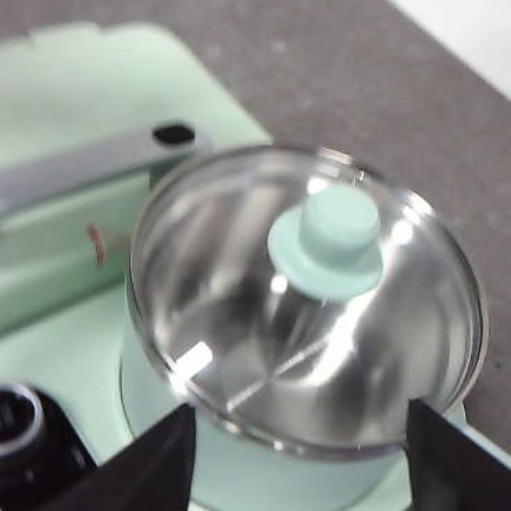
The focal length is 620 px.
[request] I'm wondering whether the lid near (293, 320) is less wide than 9 cm.
[reply] no
[request] i need the depth for the lid near (293, 320)
Roughly is fine.
[reply] ~35 cm
